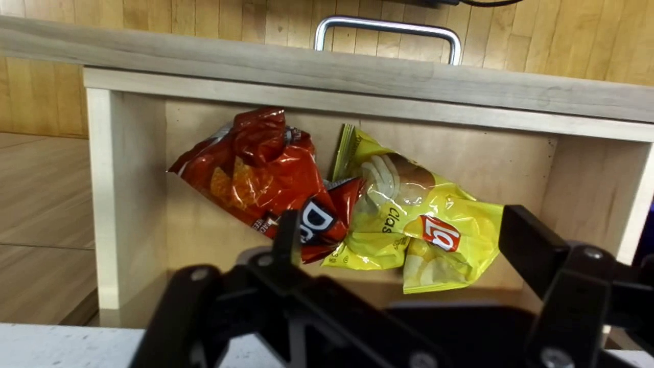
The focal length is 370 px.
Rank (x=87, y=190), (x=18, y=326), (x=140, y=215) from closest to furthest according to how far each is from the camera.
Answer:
(x=18, y=326) → (x=140, y=215) → (x=87, y=190)

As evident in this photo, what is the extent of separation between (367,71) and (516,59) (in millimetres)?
942

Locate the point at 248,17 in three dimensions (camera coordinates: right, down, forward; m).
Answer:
(-0.199, -0.407, 0.916)

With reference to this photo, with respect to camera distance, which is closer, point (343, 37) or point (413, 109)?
point (413, 109)

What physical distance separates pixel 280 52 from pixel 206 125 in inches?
5.91

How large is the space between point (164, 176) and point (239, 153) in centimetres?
11.7

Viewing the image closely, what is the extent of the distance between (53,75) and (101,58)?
2.951 feet

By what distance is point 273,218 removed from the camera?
0.256 meters

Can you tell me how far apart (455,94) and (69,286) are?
1.069ft

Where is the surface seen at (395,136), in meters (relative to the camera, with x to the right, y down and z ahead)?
(0.060, -0.043, 0.340)

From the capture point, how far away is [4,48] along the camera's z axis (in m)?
0.195

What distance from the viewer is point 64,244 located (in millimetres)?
367

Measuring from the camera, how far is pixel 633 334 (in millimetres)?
115

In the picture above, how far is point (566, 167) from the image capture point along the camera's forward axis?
1.061 ft

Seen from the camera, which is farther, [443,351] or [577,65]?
[577,65]

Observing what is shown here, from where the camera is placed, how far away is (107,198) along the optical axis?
24.2 cm

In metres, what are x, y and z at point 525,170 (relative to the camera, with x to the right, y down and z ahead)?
(0.184, -0.013, 0.352)

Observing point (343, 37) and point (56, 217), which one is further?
point (343, 37)

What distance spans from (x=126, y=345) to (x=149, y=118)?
0.538 feet

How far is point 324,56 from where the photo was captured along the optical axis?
0.207 m

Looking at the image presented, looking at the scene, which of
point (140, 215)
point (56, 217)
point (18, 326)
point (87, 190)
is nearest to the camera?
point (18, 326)

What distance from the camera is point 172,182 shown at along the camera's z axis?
33.7 centimetres

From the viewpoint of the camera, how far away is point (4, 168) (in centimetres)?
57.5
